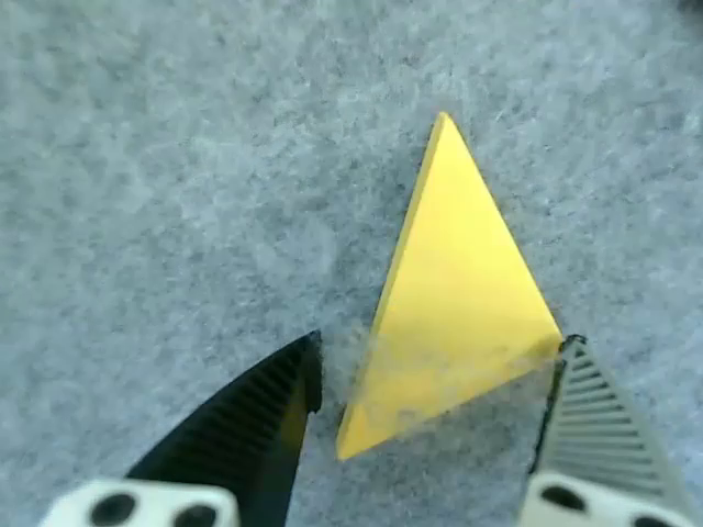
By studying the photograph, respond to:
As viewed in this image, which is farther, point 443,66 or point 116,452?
point 116,452

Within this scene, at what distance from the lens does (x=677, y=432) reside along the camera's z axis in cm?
15.3

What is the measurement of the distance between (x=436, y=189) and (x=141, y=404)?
0.308 ft

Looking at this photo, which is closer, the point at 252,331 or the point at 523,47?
the point at 523,47

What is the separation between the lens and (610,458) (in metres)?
0.080

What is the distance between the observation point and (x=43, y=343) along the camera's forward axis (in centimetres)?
11.9

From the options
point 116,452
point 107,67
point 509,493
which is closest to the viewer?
point 107,67

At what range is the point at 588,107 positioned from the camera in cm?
10.5

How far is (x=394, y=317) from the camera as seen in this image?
4.60 inches

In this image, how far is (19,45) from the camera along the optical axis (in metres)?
0.091

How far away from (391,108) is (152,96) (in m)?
0.047

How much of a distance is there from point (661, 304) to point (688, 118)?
48 millimetres

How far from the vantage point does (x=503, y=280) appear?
4.52 inches

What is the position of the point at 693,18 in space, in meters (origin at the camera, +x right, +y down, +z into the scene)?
(0.069, -0.050, 0.099)

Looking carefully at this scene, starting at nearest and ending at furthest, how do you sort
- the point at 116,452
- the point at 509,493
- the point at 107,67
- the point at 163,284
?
the point at 107,67, the point at 163,284, the point at 116,452, the point at 509,493

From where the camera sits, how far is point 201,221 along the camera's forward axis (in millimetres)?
108

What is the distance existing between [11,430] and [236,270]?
0.259 ft

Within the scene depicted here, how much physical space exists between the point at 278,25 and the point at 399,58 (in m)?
0.024

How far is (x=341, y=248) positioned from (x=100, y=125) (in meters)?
0.055

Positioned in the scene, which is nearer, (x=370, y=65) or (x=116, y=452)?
(x=370, y=65)

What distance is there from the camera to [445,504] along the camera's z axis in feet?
0.531

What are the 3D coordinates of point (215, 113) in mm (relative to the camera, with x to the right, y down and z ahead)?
(-27, -30, 99)

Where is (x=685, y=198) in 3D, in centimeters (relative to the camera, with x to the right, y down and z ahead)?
(7.7, -1.5, 11.4)
